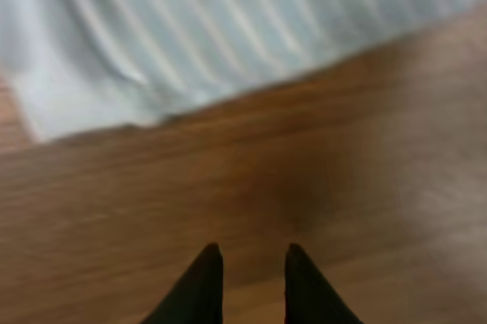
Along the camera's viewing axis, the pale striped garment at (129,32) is 11.6 cm out.
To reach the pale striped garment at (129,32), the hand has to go left.
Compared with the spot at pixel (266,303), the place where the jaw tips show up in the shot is higher.
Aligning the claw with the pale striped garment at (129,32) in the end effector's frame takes 4.2 cm left and 5.2 cm up.
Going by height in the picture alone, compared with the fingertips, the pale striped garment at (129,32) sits higher.
